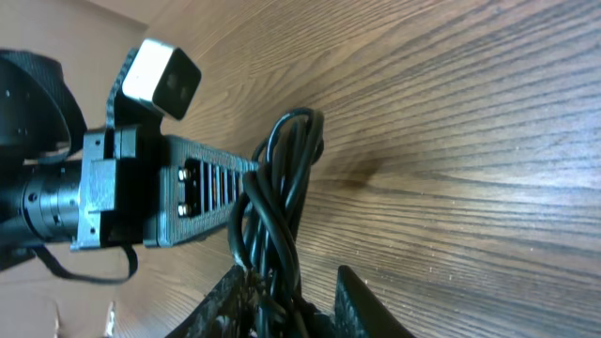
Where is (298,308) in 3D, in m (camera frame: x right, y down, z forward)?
(0.000, 0.047, 0.100)

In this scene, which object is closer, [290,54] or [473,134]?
[473,134]

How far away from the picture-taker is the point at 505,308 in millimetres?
170

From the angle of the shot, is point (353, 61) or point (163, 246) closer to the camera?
point (163, 246)

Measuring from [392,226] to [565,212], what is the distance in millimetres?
99

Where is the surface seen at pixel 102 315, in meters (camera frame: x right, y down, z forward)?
(-0.471, 0.359, 0.728)

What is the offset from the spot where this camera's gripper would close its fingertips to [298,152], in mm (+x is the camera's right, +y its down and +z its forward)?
(0, -41, 40)

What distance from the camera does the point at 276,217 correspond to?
111 millimetres

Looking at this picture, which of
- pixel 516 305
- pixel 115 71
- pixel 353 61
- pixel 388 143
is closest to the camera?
pixel 516 305

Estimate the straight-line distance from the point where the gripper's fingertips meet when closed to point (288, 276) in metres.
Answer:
0.008

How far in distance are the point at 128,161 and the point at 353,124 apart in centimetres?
17.3

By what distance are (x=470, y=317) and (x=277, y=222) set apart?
151 mm

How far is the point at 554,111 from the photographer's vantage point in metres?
0.163

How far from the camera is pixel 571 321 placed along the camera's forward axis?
15.1 cm

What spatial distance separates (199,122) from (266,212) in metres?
0.408

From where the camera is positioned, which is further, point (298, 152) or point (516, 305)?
point (516, 305)

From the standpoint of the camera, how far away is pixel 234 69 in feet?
1.371

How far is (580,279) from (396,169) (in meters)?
0.115

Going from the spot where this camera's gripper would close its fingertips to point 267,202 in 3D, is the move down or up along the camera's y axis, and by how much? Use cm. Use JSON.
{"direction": "up", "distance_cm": 2.2}

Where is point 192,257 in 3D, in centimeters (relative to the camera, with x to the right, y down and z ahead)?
(-15.6, 13.4, 45.3)

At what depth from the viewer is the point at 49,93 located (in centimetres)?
19.2

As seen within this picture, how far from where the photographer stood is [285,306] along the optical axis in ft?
0.329

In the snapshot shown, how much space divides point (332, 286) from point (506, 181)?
15.6cm

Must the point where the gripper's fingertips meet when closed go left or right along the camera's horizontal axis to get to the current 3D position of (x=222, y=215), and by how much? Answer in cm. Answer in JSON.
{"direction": "left", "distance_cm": 4.4}

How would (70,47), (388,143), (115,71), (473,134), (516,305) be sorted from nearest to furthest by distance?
(516,305) → (473,134) → (388,143) → (70,47) → (115,71)

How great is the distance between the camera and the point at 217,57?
0.457m

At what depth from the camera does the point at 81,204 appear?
15.2 centimetres
